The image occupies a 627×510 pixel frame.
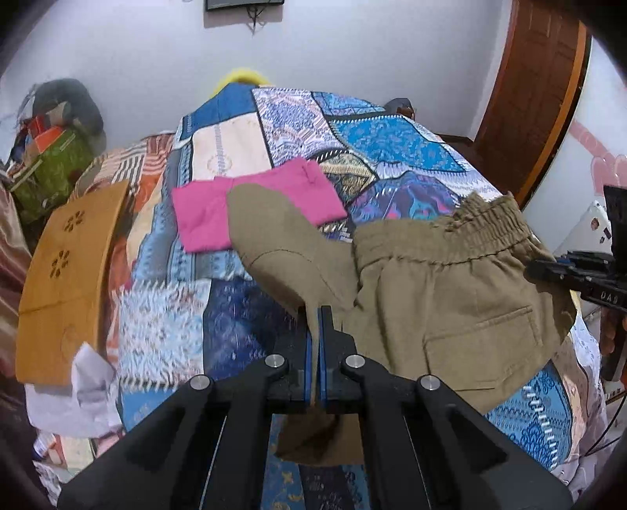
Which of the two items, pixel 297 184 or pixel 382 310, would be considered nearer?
pixel 382 310

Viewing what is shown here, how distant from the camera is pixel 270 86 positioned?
574 millimetres

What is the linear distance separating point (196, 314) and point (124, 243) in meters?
0.344

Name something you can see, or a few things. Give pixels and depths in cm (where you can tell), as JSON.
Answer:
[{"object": "pink cloth", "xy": [203, 219], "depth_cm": 37.1}, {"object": "wooden board", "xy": [67, 282]}, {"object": "patchwork bedspread", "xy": [392, 137], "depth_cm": 50.5}, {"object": "khaki pants", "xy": [443, 298], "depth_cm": 17.4}]

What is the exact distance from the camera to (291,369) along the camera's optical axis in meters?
0.078

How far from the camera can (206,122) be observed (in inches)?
19.68

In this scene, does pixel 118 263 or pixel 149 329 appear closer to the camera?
pixel 149 329

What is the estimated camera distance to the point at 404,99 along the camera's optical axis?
133.5cm

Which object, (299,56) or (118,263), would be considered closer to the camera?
(118,263)

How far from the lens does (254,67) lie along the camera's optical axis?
102.3 cm

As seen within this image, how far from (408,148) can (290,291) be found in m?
0.499

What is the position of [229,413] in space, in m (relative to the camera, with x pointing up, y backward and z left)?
(-0.045, -0.054, 0.024)

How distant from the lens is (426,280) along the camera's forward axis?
184 millimetres

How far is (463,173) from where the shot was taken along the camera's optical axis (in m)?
0.449

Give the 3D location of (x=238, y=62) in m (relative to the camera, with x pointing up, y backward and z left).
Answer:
(1.040, -0.965, 0.419)

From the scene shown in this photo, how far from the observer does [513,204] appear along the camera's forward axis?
17.4 cm

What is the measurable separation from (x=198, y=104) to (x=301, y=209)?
1226 millimetres

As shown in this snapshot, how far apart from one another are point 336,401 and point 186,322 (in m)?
0.229
